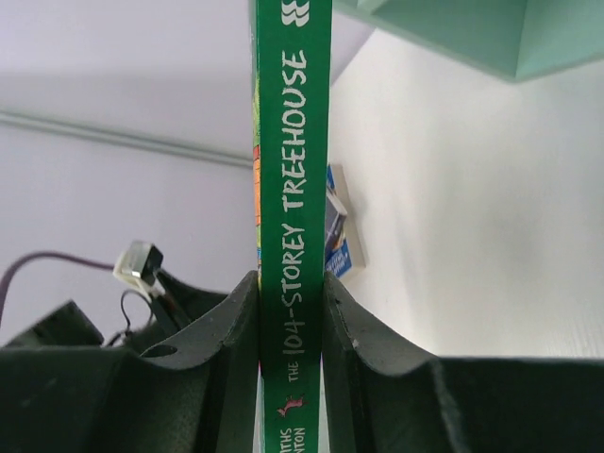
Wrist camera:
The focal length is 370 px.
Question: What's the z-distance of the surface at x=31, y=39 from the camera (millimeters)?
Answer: 588 mm.

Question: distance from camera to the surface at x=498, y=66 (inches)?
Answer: 13 in.

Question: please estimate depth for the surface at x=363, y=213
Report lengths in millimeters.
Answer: 568 mm.

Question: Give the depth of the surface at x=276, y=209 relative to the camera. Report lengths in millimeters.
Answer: 115 mm.

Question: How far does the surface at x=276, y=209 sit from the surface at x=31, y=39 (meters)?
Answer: 0.70 m.

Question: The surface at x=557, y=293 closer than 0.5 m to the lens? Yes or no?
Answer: Yes.

